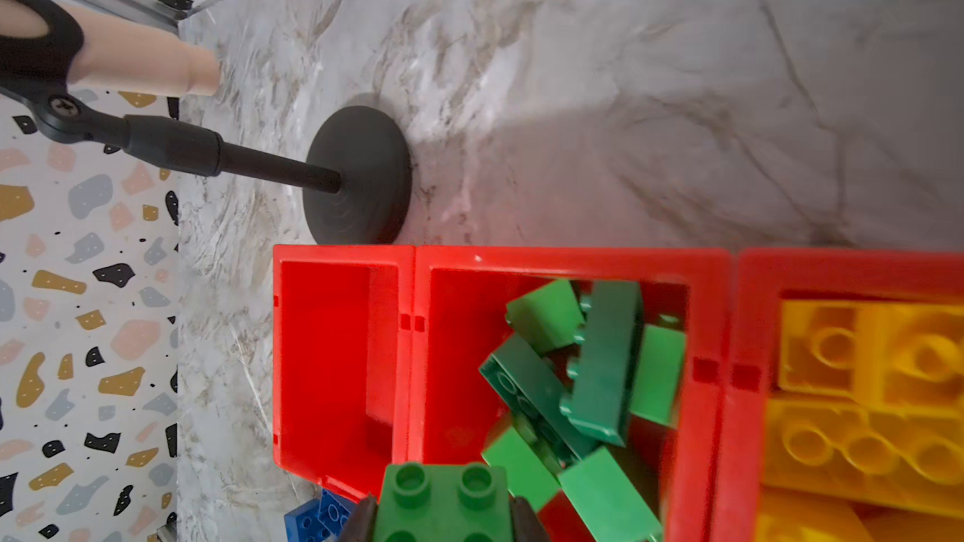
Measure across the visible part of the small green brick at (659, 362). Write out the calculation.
True size ≈ 3.8 cm
Edge pixels: (649, 419), (666, 328)
Size in the image = √((666 - 649)² + (419 - 328)²) = 93 px
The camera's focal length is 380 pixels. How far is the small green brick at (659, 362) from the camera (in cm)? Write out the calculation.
Distance = focal length × true size / size in the image = 380 × 3.8 / 93 = 15.5 cm
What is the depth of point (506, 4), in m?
0.228
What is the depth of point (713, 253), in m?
0.112
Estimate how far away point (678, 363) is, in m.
0.156
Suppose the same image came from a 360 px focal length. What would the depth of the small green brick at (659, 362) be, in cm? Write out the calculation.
Distance = focal length × true size / size in the image = 360 × 3.8 / 93 = 14.7 cm
